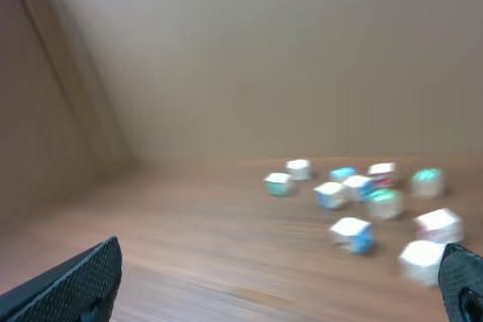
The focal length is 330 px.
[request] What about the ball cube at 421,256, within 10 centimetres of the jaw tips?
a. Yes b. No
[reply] b
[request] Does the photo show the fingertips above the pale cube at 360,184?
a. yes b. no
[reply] b
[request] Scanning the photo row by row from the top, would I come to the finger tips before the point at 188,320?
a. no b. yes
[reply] b
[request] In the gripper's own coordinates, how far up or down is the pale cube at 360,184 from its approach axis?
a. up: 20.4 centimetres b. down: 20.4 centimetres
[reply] b
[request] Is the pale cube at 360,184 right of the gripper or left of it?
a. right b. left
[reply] a
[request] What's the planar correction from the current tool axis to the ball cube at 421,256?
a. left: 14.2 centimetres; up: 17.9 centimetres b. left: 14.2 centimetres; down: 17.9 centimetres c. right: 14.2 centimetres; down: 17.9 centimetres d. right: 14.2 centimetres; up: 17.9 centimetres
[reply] c
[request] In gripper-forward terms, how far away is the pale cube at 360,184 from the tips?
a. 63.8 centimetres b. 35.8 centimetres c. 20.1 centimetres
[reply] b
